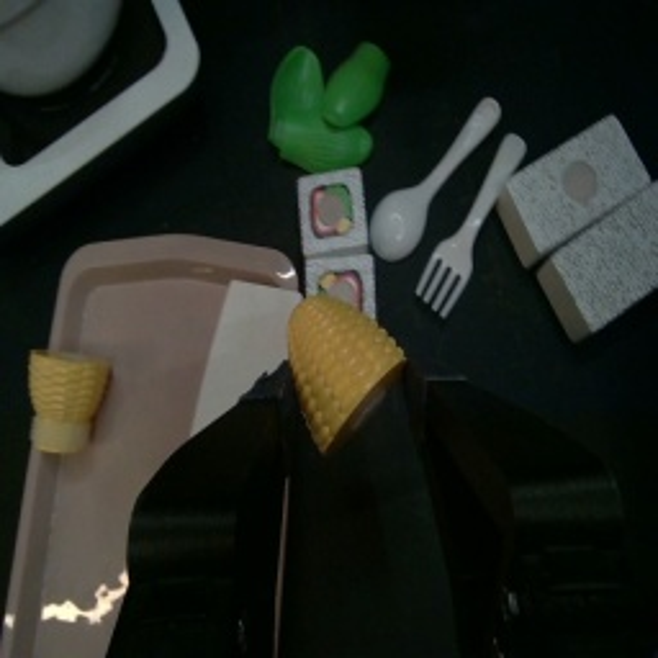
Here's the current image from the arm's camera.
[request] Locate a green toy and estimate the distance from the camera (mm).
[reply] (330,93), 240 millimeters
